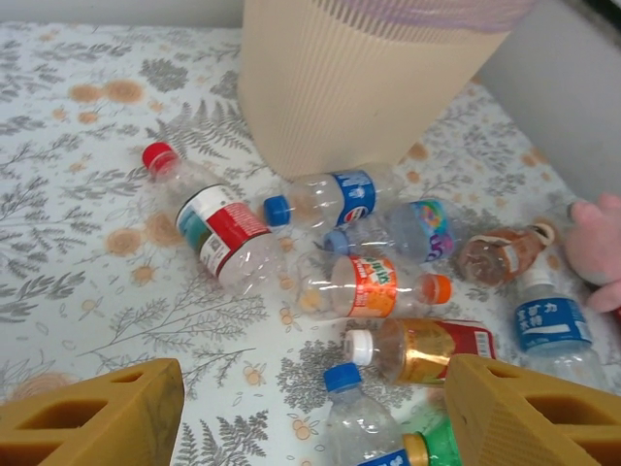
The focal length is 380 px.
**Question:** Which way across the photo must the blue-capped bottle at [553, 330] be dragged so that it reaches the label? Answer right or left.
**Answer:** Left

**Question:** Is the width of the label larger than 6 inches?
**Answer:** No

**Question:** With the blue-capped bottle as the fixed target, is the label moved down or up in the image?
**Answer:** Down

